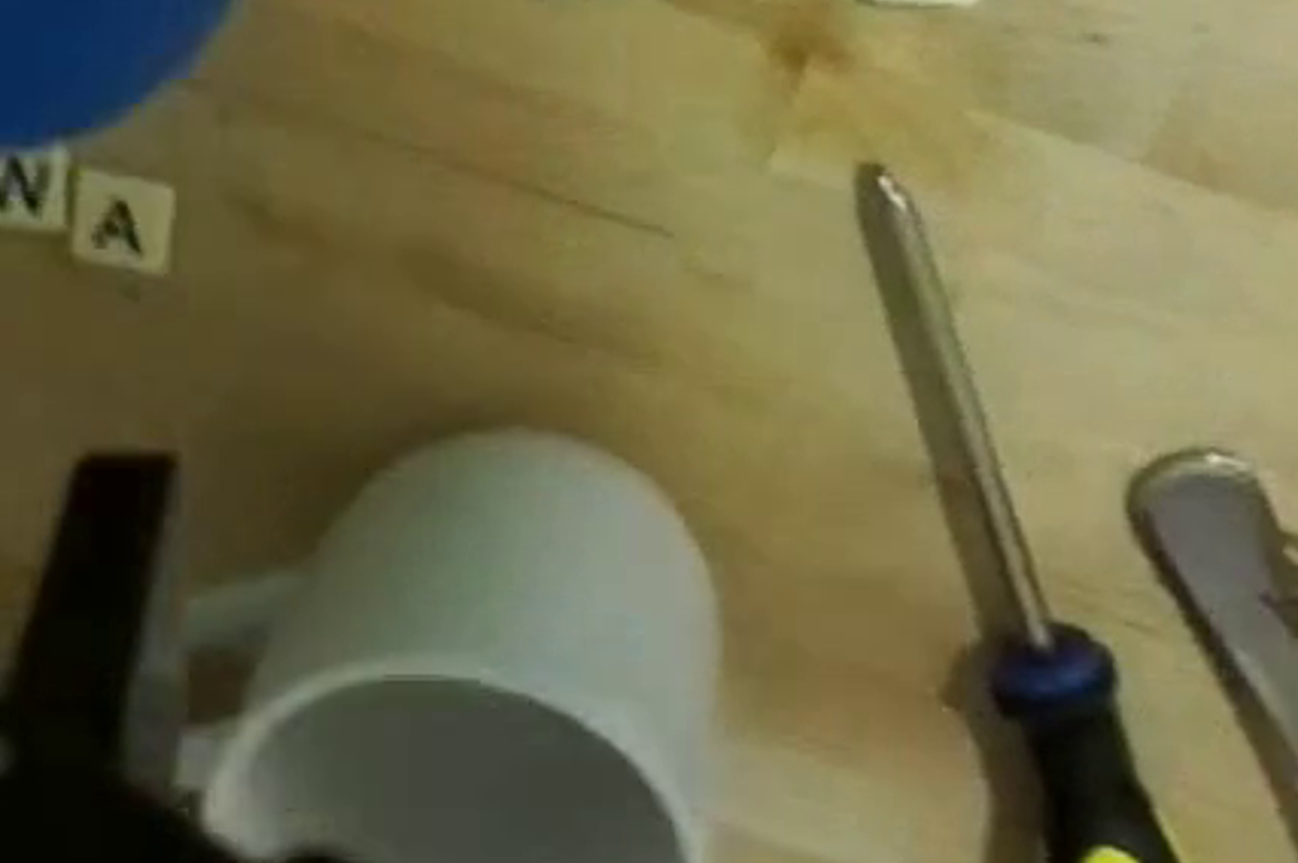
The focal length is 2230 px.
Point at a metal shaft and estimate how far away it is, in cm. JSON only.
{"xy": [895, 232], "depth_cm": 39.9}
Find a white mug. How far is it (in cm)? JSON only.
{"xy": [463, 749], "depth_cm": 40.8}
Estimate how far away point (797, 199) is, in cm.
40.1
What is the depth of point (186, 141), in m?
0.420
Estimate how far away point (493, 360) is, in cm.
42.7
